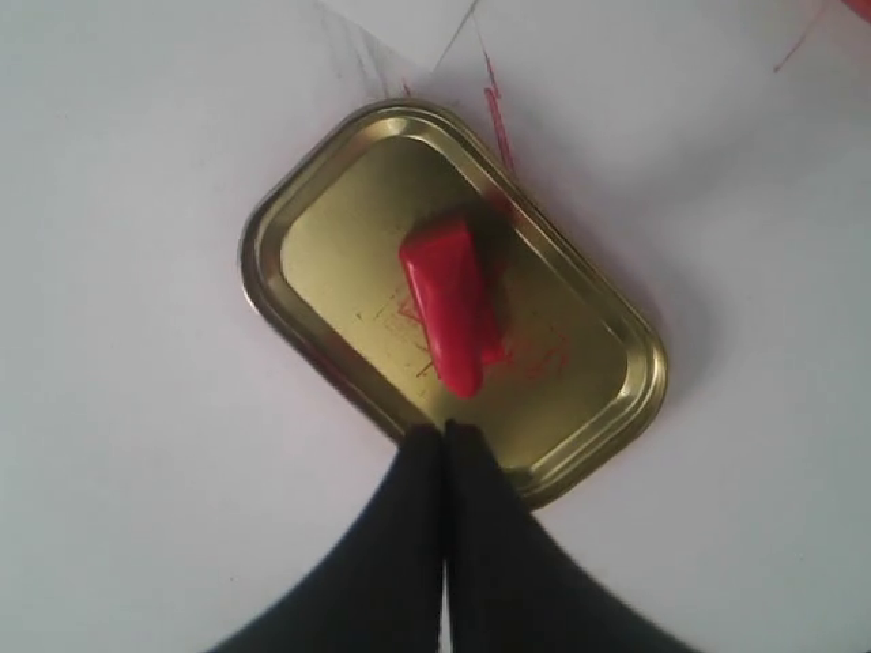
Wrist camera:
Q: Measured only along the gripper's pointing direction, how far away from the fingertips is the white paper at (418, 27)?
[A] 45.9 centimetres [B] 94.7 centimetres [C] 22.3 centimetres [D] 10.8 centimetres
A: D
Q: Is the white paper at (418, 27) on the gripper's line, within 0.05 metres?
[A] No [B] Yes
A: A
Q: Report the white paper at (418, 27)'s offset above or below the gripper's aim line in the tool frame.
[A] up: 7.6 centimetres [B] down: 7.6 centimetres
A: A
